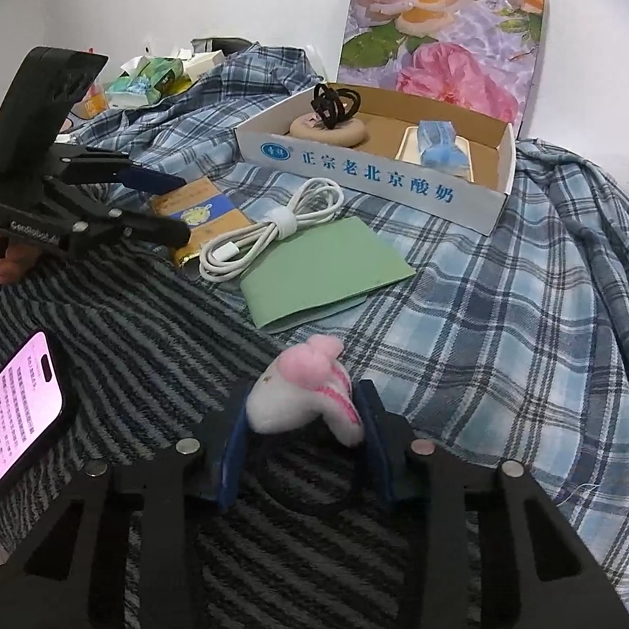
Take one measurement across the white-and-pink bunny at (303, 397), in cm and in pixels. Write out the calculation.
Real size ≈ 3.7 cm
Endpoints: (246, 412), (351, 386)
Size in the image = √((351 − 246)² + (412 − 386)²) = 108 px
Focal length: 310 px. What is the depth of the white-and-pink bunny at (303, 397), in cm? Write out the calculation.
Distance from the camera = focal length × real size ÷ size in the image = 310 × 3.7 ÷ 108 = 10.6 cm
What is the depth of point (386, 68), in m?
0.352
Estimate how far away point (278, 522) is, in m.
0.089
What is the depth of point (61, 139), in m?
0.387
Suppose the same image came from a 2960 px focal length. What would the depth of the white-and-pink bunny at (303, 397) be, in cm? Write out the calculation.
Distance from the camera = focal length × real size ÷ size in the image = 2960 × 3.7 ÷ 108 = 101.4 cm
